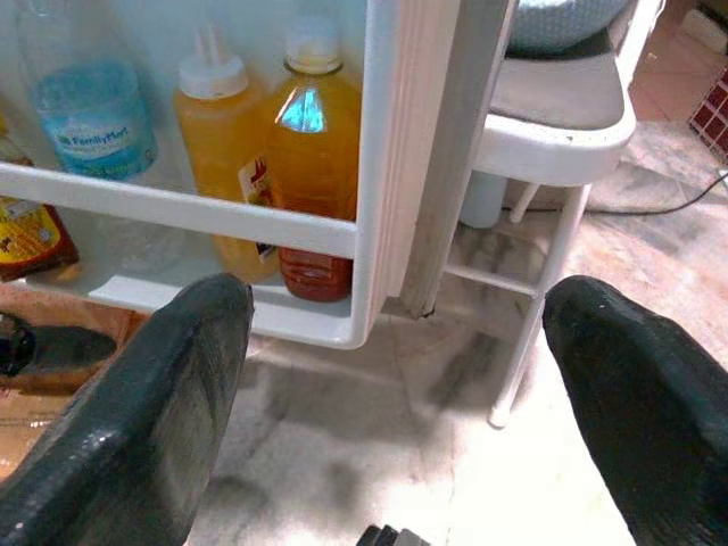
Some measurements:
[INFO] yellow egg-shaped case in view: No.
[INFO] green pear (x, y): No green pear in view.
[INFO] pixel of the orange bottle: 313,149
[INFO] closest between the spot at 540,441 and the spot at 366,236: The spot at 366,236.
